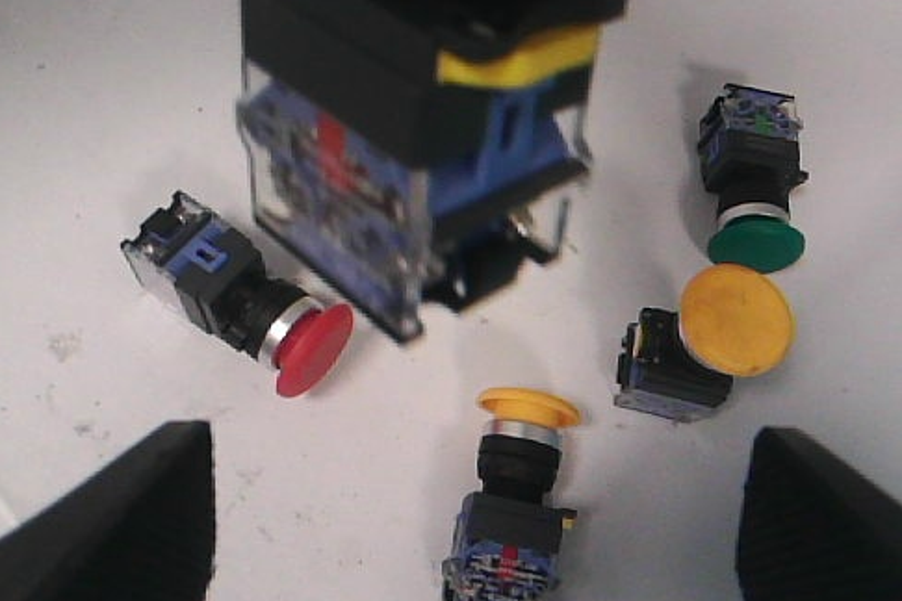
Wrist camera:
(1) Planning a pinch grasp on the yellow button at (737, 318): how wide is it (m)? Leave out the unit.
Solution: 0.039
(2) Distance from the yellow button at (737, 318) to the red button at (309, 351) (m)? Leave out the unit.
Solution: 0.144
